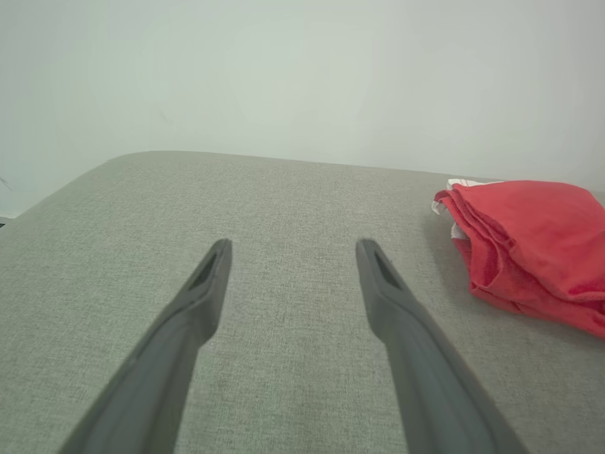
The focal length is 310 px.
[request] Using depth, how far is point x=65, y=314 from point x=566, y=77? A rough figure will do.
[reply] About 84cm, straight-line.
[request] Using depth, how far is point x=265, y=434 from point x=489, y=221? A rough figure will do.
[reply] About 22cm, straight-line.
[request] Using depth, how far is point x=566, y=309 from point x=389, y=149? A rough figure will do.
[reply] About 49cm, straight-line.
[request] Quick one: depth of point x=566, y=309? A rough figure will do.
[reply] It's 21cm away.
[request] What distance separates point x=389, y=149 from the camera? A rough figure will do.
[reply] Approximately 65cm.
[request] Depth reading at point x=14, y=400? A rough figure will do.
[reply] Roughly 16cm.
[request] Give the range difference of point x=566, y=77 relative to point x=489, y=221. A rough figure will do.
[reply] It's 34cm farther away.
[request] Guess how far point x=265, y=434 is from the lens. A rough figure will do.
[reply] Somewhere near 16cm.
